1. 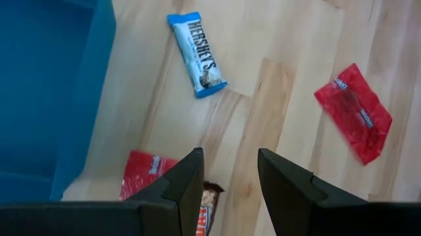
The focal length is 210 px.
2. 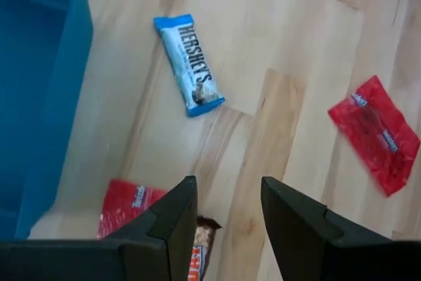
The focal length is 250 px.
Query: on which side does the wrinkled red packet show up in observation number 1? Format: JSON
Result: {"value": "right"}
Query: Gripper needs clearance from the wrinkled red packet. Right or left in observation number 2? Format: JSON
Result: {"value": "left"}
